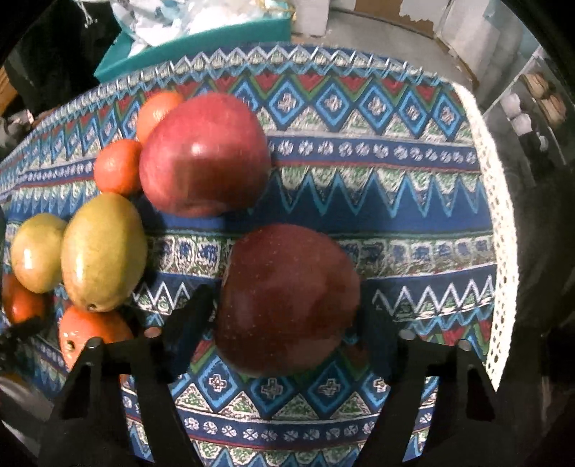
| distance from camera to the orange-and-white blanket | not visible |
| can see the brighter red apple | 1 |
| sensor-to-dark red apple at (288, 295) distance | 8 cm |
